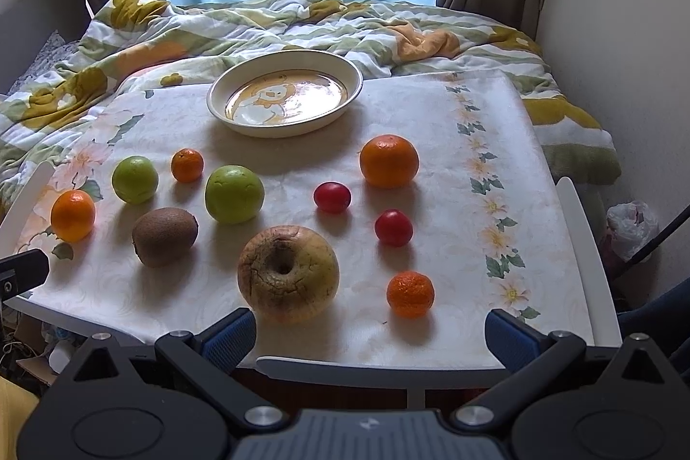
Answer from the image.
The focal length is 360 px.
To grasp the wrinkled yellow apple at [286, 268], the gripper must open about 69 mm.
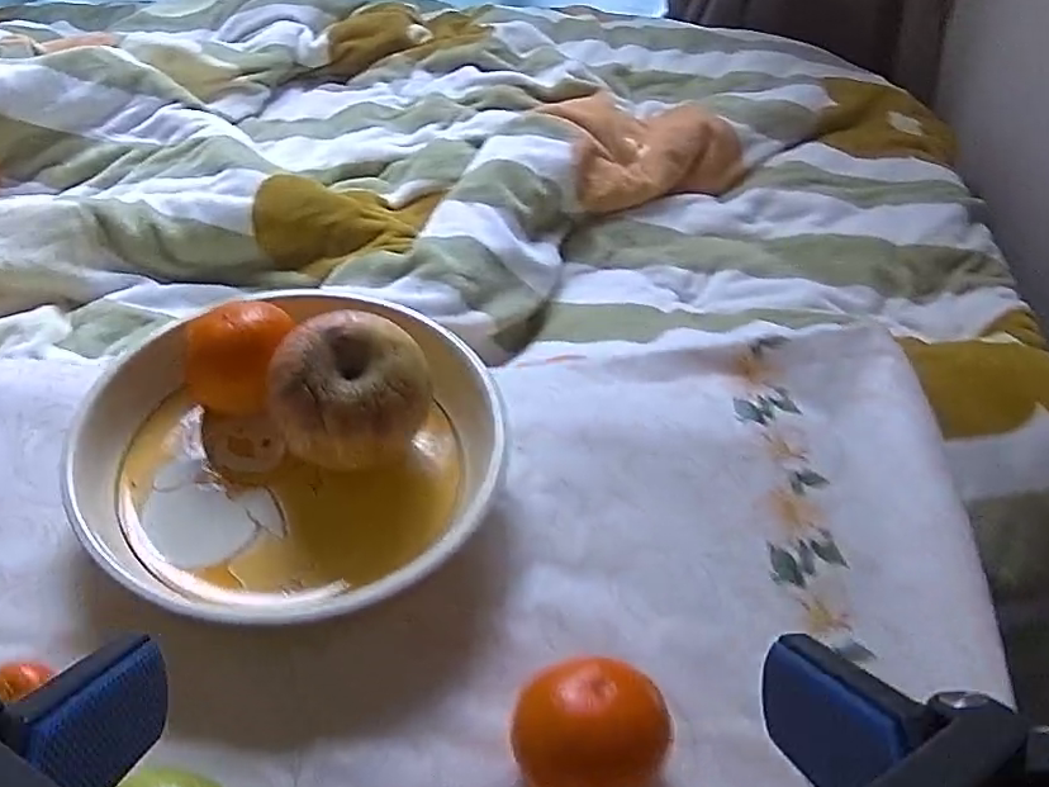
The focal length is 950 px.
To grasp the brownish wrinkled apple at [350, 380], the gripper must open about 68 mm.
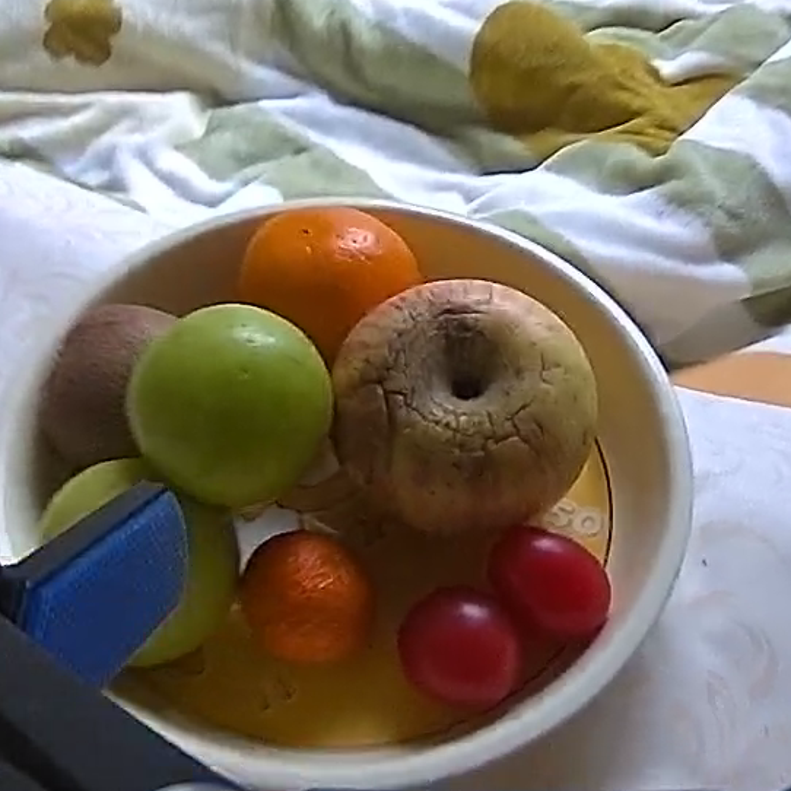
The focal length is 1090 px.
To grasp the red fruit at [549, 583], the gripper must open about 32 mm.
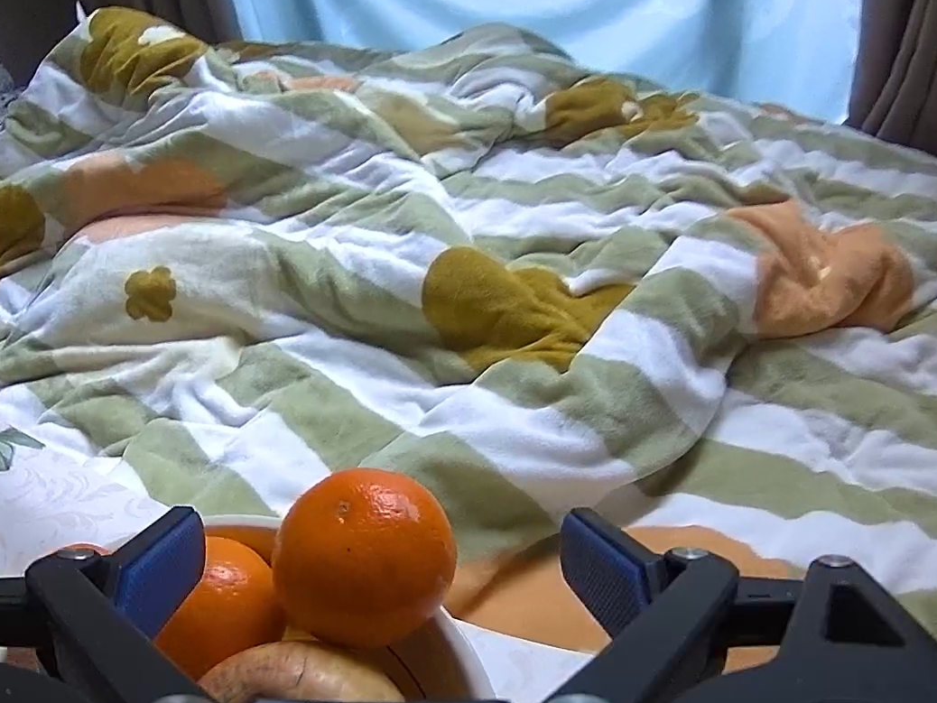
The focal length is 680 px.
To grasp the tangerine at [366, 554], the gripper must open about 54 mm.
